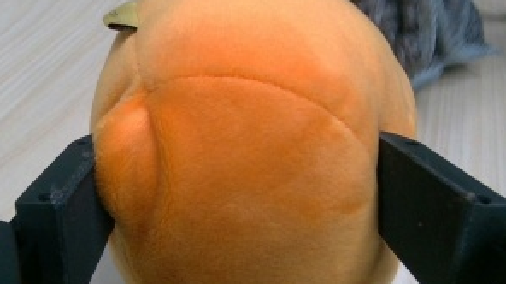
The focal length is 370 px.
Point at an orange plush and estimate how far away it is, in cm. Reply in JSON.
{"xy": [255, 91], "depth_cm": 7.0}
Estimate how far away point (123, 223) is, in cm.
7.6
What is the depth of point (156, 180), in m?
0.074
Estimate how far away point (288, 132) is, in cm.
7.0
